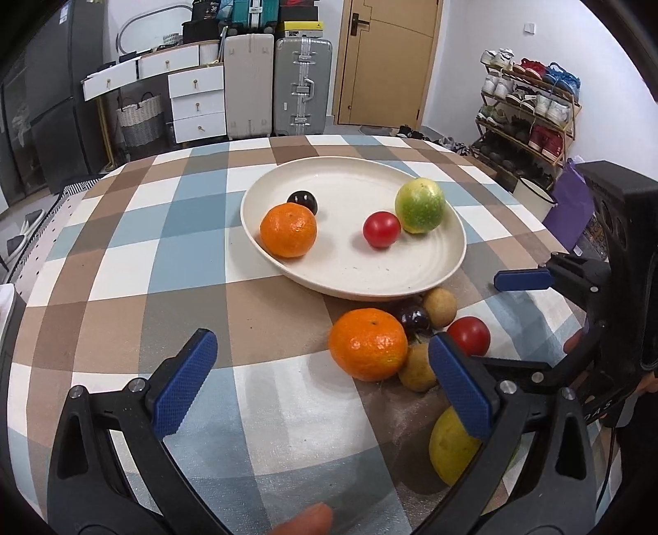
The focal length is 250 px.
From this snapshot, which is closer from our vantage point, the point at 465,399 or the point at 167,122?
the point at 465,399

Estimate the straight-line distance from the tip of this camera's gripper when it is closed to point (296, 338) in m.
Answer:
0.055

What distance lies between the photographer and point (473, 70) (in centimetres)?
150.4

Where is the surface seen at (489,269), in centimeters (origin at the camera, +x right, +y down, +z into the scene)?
(19.7, 1.3, 25.1)

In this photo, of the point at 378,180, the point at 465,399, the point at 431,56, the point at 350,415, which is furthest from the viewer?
the point at 431,56

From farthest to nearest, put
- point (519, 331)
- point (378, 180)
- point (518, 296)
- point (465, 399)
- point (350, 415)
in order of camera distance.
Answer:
1. point (378, 180)
2. point (518, 296)
3. point (519, 331)
4. point (350, 415)
5. point (465, 399)

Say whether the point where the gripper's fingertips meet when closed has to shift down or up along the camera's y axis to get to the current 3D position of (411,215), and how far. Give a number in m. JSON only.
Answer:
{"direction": "up", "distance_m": 0.080}

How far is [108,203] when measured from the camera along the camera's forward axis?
28.8cm

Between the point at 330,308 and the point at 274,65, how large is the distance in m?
1.718

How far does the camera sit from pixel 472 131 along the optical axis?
70.88 inches

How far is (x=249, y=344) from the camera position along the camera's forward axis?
0.558 feet

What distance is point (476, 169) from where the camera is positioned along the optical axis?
47.9cm

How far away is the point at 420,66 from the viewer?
1894 mm

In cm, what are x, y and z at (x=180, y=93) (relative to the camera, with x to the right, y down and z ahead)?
(-96.0, -112.1, 124.8)

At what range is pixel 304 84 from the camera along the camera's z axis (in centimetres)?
139.2

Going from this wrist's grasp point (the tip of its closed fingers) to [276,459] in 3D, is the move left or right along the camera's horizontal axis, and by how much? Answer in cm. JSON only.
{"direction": "left", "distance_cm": 2.7}

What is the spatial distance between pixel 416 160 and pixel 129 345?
534 mm

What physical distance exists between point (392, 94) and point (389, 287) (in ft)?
8.585

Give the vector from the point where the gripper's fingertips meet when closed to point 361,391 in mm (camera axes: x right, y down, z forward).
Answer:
(27, 54, 21)

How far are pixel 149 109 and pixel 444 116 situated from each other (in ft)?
8.784

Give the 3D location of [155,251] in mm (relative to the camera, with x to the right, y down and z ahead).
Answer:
(-180, -8, 230)

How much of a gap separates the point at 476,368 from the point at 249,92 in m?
1.817

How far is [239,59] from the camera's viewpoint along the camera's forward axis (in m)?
1.183

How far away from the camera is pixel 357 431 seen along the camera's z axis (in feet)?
0.428

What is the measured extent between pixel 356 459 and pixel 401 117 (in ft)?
9.418

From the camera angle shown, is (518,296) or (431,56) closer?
(518,296)

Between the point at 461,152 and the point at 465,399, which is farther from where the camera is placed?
the point at 461,152
